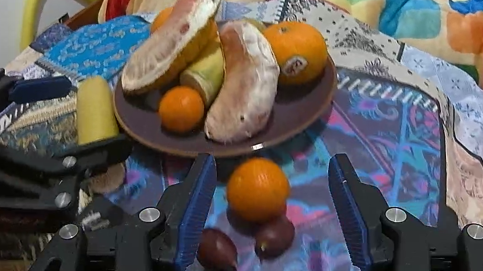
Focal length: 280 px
The orange at (259,189): how wide? Report lengths in centimetres.
4 centimeters.

How far away from the viewer does the orange at (259,189) sit? Report lengths in centimetres.
15 centimeters.

which one closer to camera, the brown plate or the patterned cloth at (482,12)?
The brown plate.

